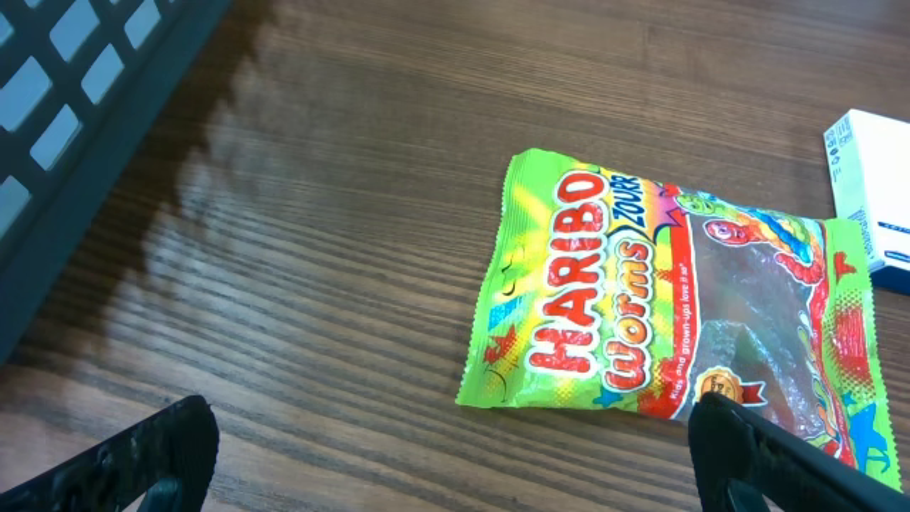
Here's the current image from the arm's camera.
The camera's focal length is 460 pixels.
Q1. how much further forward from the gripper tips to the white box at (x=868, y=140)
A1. 19.1 cm

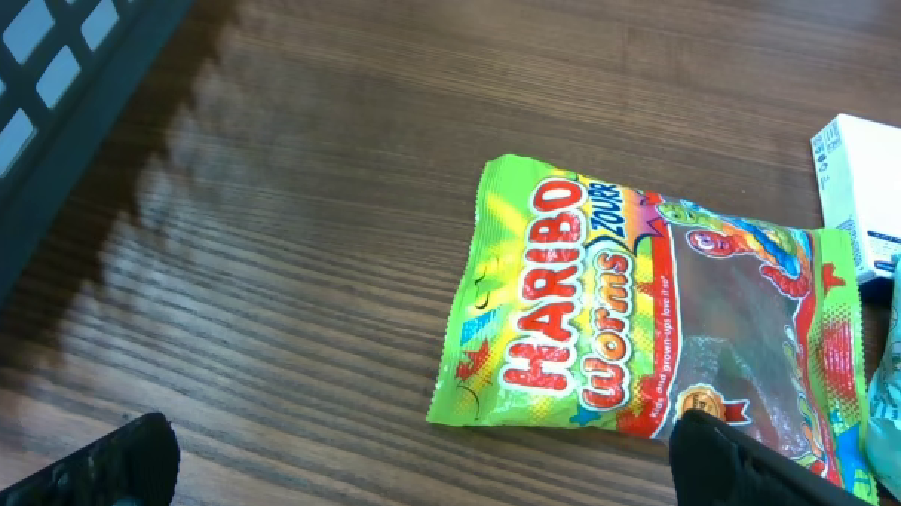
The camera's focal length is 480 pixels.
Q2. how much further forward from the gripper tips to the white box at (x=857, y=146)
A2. 19.0 cm

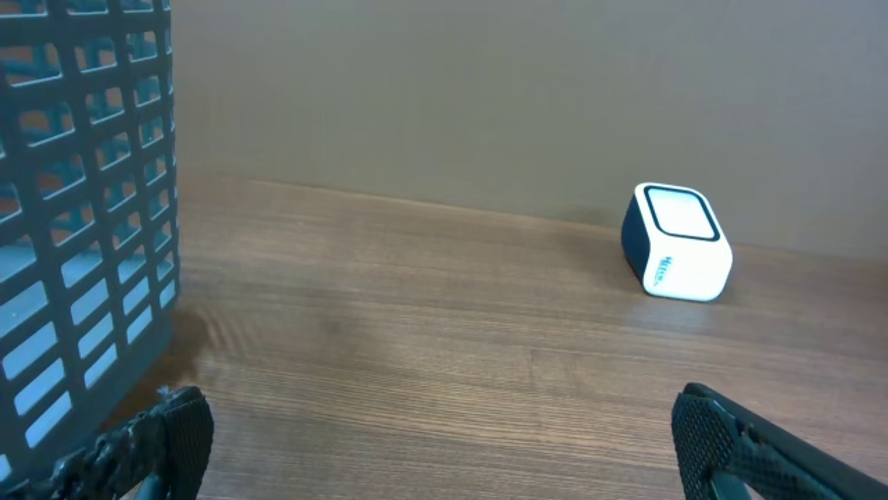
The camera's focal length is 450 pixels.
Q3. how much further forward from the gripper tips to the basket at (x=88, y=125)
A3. 13.9 cm

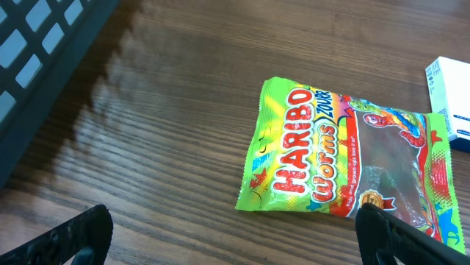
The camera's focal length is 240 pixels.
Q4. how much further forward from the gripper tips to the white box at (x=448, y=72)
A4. 19.1 cm

